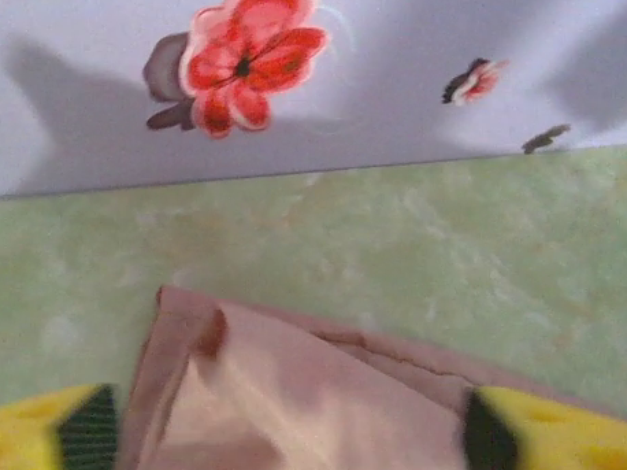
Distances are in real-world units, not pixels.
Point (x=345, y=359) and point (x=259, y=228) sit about 10.2 centimetres from each other.
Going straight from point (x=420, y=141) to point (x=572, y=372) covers 19.4 centimetres.
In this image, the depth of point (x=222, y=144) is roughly 32.4 centimetres.
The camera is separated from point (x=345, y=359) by 31.6 centimetres.
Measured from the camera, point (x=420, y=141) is 39.5 centimetres away.
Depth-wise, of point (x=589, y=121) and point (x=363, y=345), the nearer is point (x=363, y=345).
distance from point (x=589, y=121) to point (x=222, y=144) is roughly 31.1 centimetres
